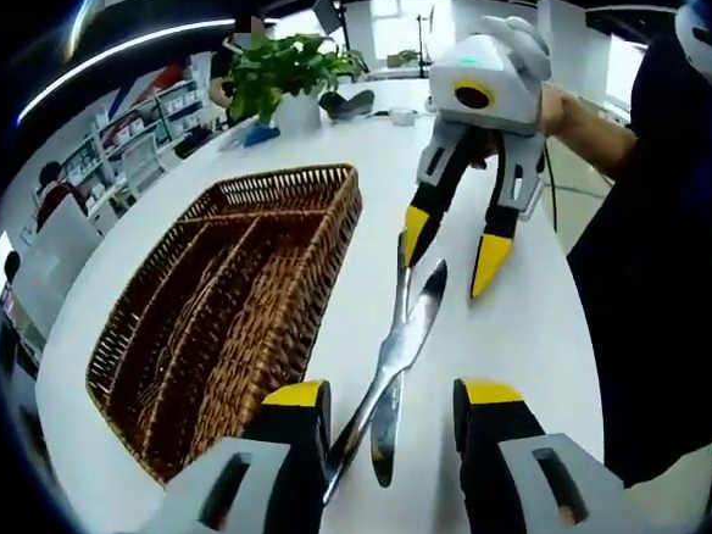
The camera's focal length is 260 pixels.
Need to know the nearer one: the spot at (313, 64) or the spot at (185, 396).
the spot at (185, 396)

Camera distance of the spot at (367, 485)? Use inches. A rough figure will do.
5 inches

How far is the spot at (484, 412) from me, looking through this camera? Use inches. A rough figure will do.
3 inches

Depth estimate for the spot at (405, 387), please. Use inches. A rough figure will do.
6 inches

